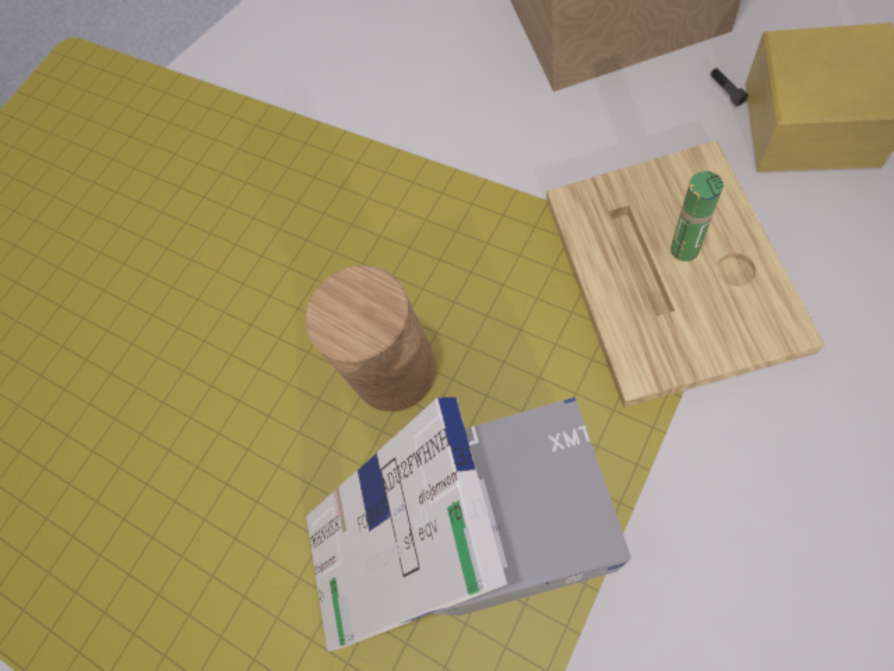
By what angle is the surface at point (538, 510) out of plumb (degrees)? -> 90
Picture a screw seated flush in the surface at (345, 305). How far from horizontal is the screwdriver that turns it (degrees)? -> 90
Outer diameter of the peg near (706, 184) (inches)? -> 0.5
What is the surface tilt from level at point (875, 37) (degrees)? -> 0
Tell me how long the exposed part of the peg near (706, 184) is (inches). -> 2.0
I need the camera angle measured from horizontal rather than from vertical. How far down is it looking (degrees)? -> 65
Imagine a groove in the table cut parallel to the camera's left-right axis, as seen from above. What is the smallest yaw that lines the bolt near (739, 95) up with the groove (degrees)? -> 63
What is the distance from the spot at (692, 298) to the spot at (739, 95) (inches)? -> 4.7
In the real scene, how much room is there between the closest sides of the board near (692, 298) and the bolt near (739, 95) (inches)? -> 1.2
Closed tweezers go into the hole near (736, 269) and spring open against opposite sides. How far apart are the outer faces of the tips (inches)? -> 0.7
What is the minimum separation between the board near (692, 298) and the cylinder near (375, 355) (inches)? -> 2.9
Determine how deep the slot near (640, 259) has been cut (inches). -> 0.3
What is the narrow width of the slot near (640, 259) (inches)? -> 0.4
